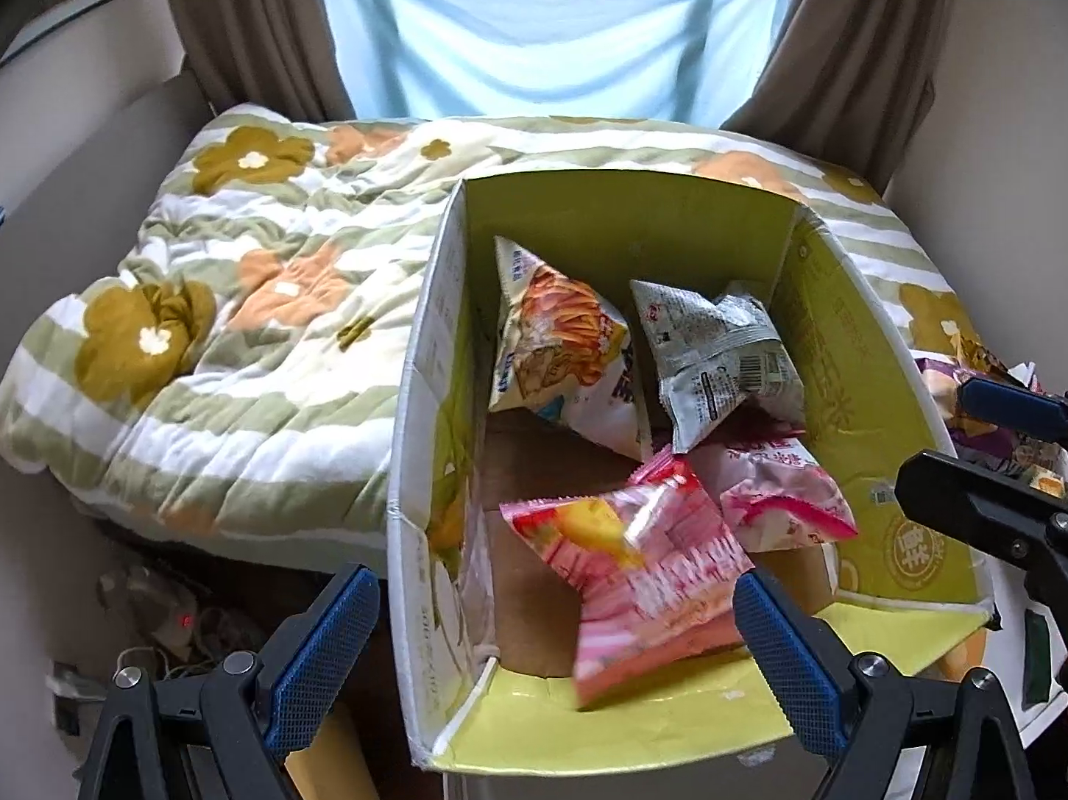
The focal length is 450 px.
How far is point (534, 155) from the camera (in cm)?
87.6
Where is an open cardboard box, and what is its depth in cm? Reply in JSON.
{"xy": [616, 216], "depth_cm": 28.5}
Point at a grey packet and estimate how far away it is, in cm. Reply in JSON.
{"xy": [726, 356], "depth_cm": 25.7}
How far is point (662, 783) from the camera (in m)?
0.211
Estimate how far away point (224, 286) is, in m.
0.604
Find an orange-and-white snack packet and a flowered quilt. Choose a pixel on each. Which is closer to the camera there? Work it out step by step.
Orange-and-white snack packet: pixel (551, 348), depth ≈ 24.9 cm
Flowered quilt: pixel (227, 326), depth ≈ 59.3 cm
Compare the depths: 24.9 < 59.3
Answer: orange-and-white snack packet
